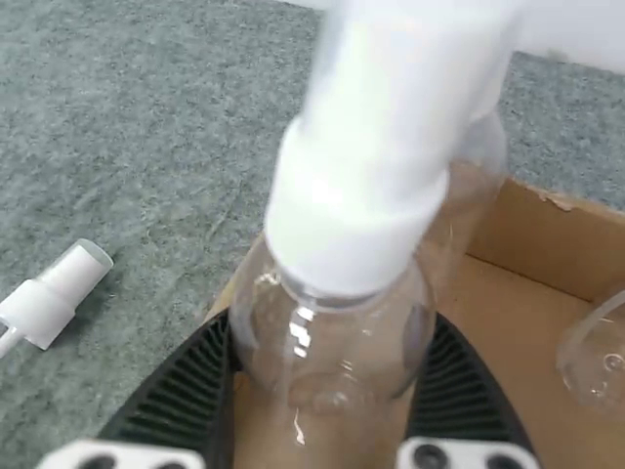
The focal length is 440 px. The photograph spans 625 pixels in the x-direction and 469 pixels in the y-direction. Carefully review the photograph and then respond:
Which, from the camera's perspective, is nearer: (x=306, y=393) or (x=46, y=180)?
(x=306, y=393)

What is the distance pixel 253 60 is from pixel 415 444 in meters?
0.307

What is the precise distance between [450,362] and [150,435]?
66mm

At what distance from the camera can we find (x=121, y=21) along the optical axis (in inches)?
13.58

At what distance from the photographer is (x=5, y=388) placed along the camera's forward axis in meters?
0.204

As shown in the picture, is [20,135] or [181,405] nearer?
[181,405]

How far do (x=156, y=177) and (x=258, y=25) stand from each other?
15.7 cm

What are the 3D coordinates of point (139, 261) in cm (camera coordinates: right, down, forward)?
(-10.0, 1.4, 24.3)

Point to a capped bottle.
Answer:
(337, 313)

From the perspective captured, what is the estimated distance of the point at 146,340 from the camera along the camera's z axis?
0.723 ft

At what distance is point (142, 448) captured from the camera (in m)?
0.077

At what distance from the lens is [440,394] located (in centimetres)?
9.3

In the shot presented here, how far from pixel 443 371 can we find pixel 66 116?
0.991 feet

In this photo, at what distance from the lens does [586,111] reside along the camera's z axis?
1.024 ft

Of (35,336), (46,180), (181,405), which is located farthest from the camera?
(46,180)

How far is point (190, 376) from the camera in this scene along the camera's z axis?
9.8 cm

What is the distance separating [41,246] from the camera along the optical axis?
0.804 ft

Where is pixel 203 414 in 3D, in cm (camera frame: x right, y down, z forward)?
(-2.4, 3.6, 8.9)
